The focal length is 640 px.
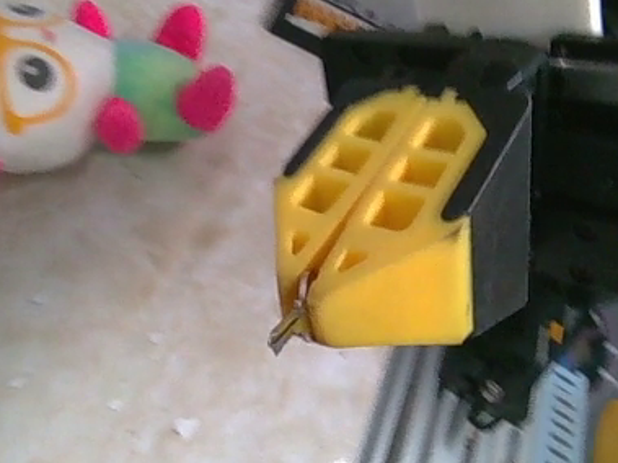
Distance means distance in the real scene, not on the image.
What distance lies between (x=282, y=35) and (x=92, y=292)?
1.047ft

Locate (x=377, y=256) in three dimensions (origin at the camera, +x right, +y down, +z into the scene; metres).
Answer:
(0.015, 0.005, 0.139)

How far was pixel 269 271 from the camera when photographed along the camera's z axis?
1.490 ft

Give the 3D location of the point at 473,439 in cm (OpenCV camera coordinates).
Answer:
(11.1, 14.0, 44.8)

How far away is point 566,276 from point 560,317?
1.151ft

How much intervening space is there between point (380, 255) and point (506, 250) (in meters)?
0.036

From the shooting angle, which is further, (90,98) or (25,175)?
(25,175)

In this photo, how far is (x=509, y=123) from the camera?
14.7cm

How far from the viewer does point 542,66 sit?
162 mm

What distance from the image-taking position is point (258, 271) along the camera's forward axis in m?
0.450

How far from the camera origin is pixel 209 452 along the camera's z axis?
37.2 centimetres

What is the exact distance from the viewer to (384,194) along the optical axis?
0.489 ft

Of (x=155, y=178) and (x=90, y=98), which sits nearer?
(x=90, y=98)

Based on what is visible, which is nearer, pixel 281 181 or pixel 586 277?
pixel 281 181

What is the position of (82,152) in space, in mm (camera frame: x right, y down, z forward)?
(-146, -51, 403)

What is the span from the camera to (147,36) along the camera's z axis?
1.731 feet

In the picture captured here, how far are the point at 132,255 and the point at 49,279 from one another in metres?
0.055

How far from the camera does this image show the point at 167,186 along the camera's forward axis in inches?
17.94

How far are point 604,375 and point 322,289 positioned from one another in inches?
18.04

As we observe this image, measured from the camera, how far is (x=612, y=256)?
0.178 meters

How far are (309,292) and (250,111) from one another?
1.326 feet

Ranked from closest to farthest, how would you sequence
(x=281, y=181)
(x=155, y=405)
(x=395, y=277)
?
(x=395, y=277) → (x=281, y=181) → (x=155, y=405)

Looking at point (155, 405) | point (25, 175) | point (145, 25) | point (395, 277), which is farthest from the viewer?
point (145, 25)
